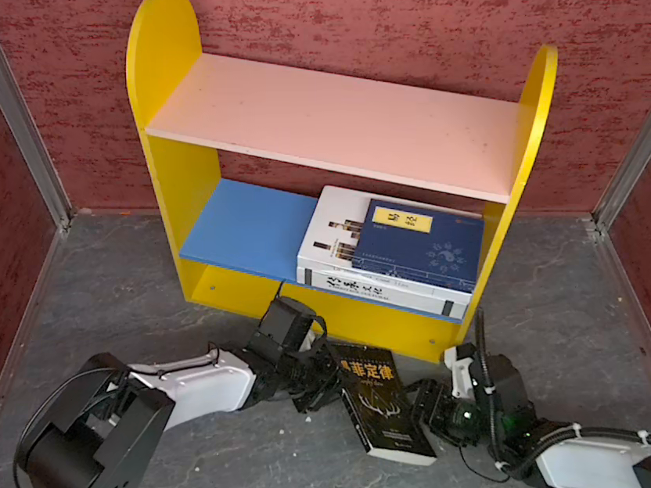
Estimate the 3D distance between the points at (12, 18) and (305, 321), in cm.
71.8
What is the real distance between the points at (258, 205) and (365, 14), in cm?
38.3
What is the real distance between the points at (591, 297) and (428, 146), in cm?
57.2
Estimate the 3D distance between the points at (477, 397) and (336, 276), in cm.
28.1
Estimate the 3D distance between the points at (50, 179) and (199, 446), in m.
0.659
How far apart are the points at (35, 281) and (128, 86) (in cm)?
61.7
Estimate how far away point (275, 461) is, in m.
0.892
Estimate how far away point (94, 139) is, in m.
1.138
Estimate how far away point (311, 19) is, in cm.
93.4
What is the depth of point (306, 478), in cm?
87.7
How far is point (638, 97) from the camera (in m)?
1.069
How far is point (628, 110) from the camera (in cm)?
109.3
